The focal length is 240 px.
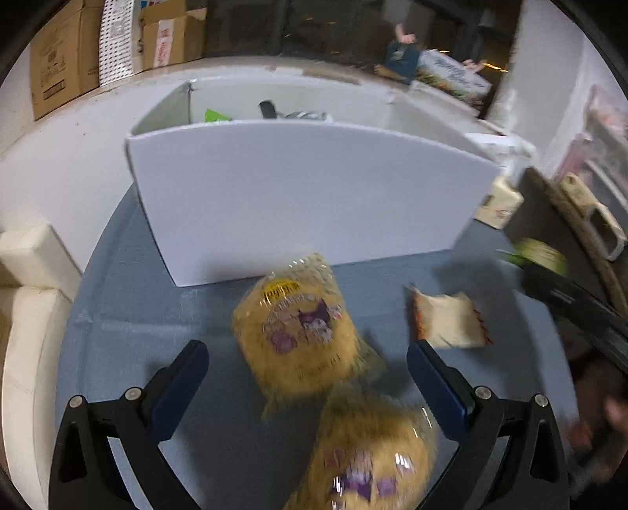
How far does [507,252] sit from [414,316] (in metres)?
0.25

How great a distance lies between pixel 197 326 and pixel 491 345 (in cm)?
25.9

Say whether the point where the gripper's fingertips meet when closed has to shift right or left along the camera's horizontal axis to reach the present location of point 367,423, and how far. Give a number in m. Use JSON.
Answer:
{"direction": "right", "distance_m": 0.033}

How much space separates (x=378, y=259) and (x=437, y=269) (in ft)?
0.22

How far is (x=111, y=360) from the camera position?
12.0 cm

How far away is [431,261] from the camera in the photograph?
23.0 cm

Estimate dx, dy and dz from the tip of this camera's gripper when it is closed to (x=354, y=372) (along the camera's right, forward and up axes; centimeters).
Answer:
(2.8, 0.9, -2.9)

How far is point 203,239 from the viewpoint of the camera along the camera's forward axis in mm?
137

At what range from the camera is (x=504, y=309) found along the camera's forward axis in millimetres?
209

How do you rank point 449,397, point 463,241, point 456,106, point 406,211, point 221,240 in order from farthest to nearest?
point 456,106, point 463,241, point 406,211, point 221,240, point 449,397

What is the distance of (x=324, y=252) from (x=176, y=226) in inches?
4.25

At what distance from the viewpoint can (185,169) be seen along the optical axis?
98 millimetres

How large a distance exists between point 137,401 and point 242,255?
11.7 centimetres

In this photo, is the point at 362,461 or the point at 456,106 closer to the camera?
the point at 362,461

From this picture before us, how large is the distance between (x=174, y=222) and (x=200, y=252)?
0.03 m

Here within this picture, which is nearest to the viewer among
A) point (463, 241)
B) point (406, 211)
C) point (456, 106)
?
point (406, 211)

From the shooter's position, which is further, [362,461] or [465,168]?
[465,168]

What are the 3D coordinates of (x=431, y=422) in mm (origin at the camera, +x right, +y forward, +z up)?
(87, 132, -108)

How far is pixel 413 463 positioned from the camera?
0.10 m

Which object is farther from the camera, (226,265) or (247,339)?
(226,265)

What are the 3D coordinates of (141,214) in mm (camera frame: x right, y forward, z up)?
(-180, 208, 62)

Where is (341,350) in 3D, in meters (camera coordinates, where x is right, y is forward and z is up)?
(0.020, 0.145, -0.049)

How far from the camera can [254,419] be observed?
12.3 cm

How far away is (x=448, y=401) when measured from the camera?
0.07m

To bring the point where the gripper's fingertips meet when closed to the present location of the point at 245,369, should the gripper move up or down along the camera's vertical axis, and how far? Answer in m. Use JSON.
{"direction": "down", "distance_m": 0.028}

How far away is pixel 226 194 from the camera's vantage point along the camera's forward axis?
11.7cm

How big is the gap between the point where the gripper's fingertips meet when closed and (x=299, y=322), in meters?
0.02
